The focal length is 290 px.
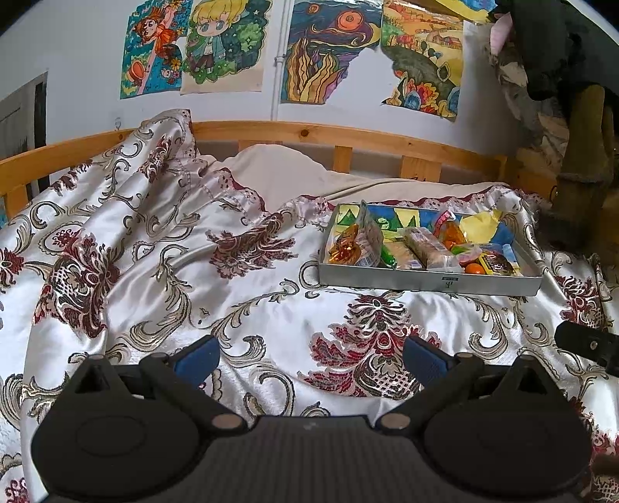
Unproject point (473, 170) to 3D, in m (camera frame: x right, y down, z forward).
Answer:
(0.480, -0.294, 0.719)

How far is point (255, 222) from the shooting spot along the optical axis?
0.570 metres

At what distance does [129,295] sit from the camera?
10.91 inches

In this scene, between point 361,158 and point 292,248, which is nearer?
point 292,248

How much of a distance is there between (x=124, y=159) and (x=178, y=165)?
14.1cm

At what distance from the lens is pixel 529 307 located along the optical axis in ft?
1.178

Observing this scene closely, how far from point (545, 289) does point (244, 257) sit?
1.655 feet

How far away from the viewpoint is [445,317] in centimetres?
32.7

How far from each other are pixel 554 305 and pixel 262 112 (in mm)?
835

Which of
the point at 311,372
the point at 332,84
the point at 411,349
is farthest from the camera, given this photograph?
the point at 332,84

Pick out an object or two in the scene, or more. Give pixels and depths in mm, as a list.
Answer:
- wooden bed rail [310, 134]: 702 mm
- gold-wrapped sweet [342, 248]: 438 mm
- shallow grey box [426, 279]: 371 mm
- yellow packet [480, 224]: 533 mm
- floral bedspread [155, 271]: 305 mm

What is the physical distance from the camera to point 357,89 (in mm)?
692

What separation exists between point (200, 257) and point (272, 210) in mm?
292

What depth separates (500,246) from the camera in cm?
46.1

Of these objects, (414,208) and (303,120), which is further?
(303,120)

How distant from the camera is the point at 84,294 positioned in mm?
232

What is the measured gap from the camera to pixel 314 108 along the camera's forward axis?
723 millimetres

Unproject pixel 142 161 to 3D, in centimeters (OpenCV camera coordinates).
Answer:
(-33.5, -21.1, 46.6)
